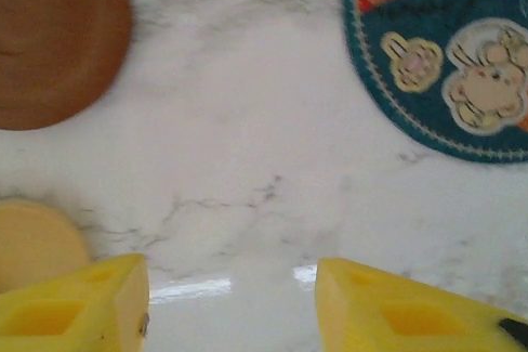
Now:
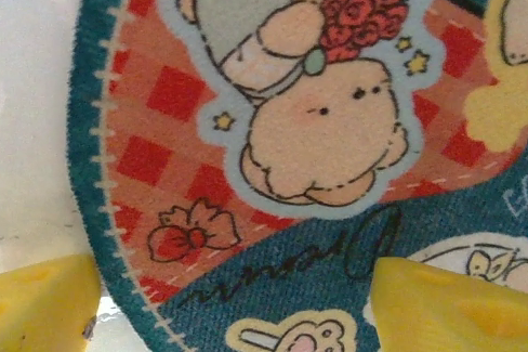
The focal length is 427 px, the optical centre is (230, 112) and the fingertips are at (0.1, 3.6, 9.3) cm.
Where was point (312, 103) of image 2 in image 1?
out of view
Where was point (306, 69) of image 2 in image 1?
out of view
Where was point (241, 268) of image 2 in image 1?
[402, 4]
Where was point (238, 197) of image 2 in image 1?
out of view
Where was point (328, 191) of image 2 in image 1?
out of view
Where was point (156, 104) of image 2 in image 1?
out of view
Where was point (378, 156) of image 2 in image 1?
out of view
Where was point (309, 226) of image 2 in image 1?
out of view
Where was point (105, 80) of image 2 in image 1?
out of view
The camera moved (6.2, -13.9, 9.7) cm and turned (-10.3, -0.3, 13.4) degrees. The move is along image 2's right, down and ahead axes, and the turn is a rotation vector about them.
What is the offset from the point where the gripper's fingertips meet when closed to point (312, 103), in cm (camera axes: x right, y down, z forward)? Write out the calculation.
Same point in image 1: out of view, so can't triangulate
Estimated depth ~ 8.0 cm
Right of the camera = (x - centre x) * depth / focal length = (312 - 230) * 8.0 / 427 = 1.5 cm
Down from the camera = (y - centre y) * depth / focal length = (103 - 112) * 8.0 / 427 = -0.2 cm
From the fingertips = (right, down, depth) - fingertips = (1.5, -0.2, 8.0) - (0.1, 3.6, 9.3) = (1.4, -3.8, -1.3) cm
Between the fingers? no
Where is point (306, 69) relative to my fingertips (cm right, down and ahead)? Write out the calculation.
Same point in image 1: out of view, so can't triangulate
Estimated depth ~ 7.8 cm
Right of the camera = (x - centre x) * depth / focal length = (306 - 230) * 7.8 / 427 = 1.4 cm
Down from the camera = (y - centre y) * depth / focal length = (69 - 112) * 7.8 / 427 = -0.8 cm
From the fingertips = (right, down, depth) - fingertips = (1.4, -0.8, 7.8) - (0.1, 3.6, 9.3) = (1.3, -4.4, -1.5) cm
Between the fingers? no
